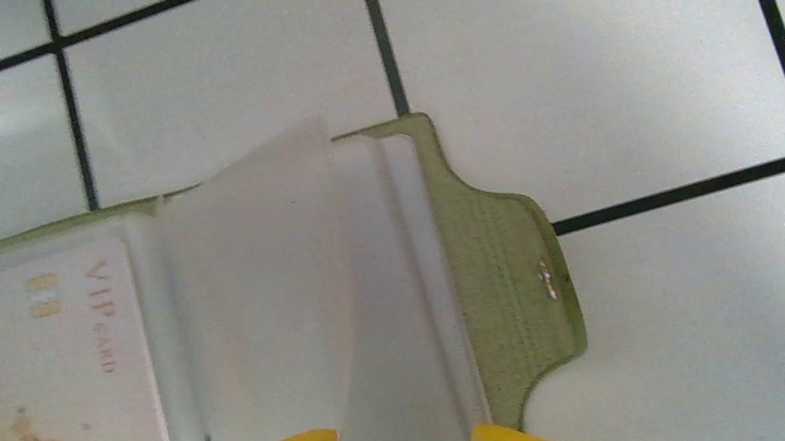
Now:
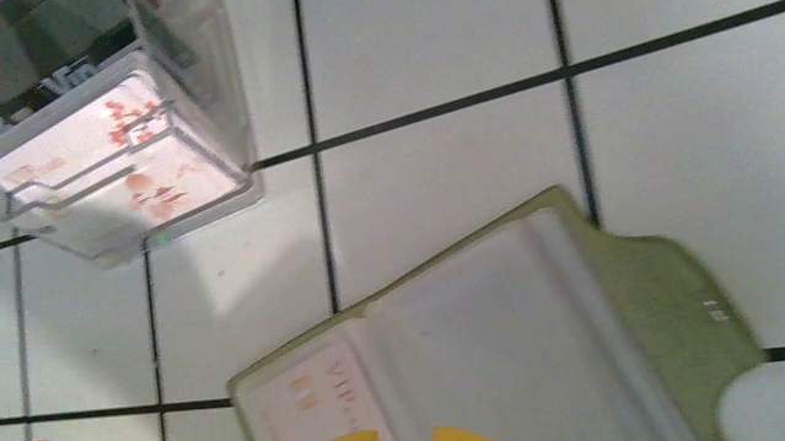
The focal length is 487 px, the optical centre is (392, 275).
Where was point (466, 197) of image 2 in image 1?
[248, 86]
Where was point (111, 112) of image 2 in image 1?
out of view
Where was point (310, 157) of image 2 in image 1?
[52, 55]
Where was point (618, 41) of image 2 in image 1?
out of view
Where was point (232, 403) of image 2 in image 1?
out of view
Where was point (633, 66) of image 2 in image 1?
out of view
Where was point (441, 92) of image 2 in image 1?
out of view
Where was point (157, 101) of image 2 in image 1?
out of view
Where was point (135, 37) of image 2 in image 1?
out of view
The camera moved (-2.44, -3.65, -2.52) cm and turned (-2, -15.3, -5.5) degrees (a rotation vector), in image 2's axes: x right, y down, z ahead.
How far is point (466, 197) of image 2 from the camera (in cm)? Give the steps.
Match in image 1: (248, 86)
Lens distortion: small
With the camera's turn undone = (248, 86) rotated by (2, 15.3, 5.5) degrees = (400, 67)
Disparity in y = 67 − 197 = -130 px
Pixels from centre = 67 − 275 = -208 px
Depth = (focal length × move down − pixels from centre × move ahead) ÷ disparity = (487 × (-3.65) − (-208) × (-2.52)) ÷ (-130) = (-1777.55 − 524.16) ÷ (-130) = -2301.71 ÷ (-130) = 17.7 cm
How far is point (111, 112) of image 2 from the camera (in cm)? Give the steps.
Match in image 1: out of view, so can't triangulate
Depth by eye ≈ 17.7 cm
